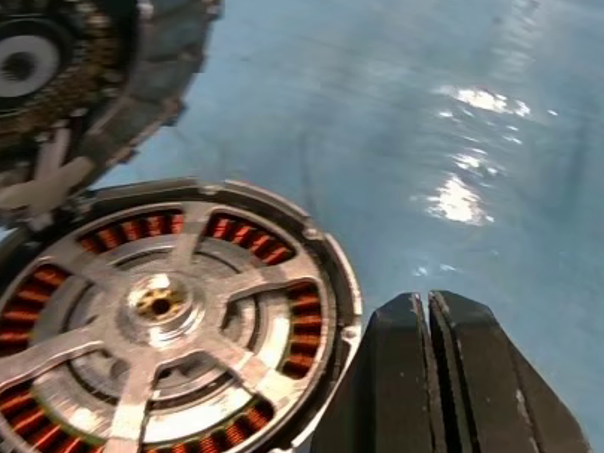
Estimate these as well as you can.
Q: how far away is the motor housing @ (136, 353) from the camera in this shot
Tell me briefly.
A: Maybe 13.5 centimetres.
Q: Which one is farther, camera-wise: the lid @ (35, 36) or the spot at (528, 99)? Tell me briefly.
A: The spot at (528, 99) is further away.
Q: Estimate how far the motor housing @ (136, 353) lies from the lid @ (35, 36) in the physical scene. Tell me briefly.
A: Straight line: 6.9 centimetres.
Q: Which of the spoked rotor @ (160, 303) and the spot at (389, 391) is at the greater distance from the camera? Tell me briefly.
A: The spoked rotor @ (160, 303) lies farther out.
